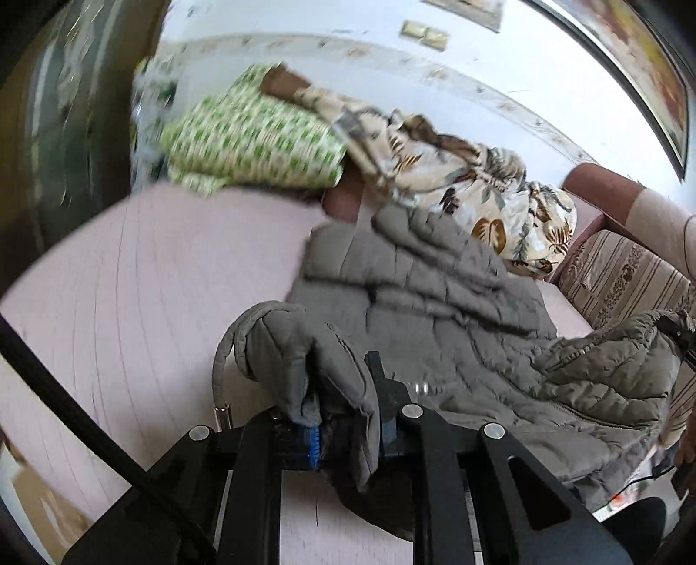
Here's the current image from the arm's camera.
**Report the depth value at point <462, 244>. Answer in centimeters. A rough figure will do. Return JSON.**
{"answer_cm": 47}

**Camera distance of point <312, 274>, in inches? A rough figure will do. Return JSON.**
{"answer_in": 15}

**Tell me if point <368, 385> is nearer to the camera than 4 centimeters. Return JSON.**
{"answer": false}

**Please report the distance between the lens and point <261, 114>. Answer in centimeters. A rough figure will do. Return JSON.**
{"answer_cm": 54}

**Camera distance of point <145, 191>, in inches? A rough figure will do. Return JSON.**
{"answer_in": 22}

